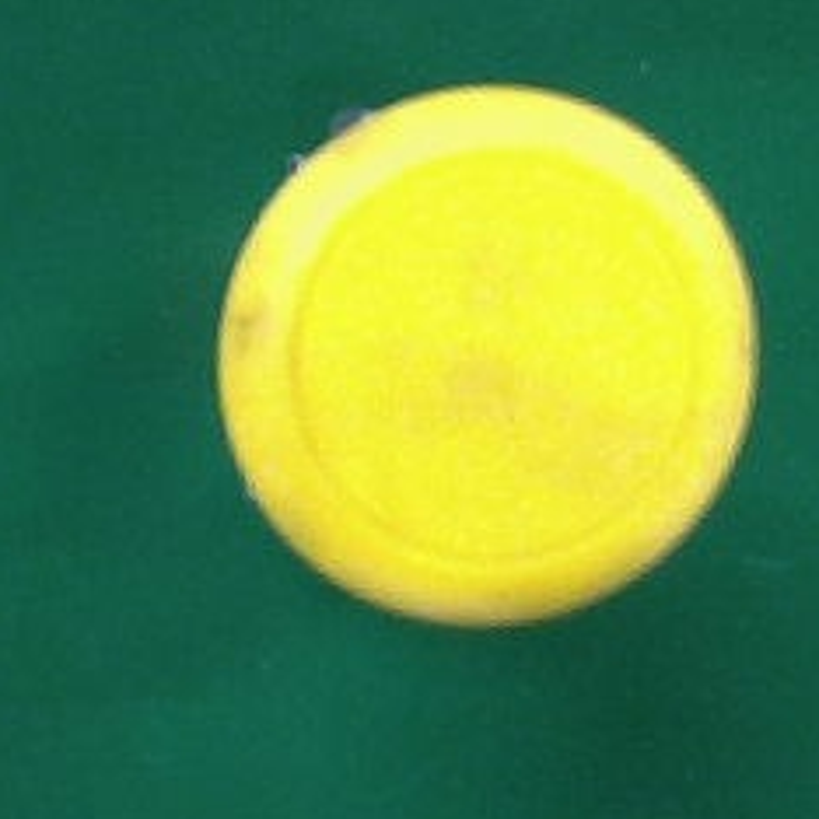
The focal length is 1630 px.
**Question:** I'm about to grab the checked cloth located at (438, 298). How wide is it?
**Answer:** I can't find the checked cloth in this picture.

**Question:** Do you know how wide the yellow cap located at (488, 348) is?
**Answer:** 52 millimeters.

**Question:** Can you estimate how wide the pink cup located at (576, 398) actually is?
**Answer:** This photo doesn't show any pink cup.

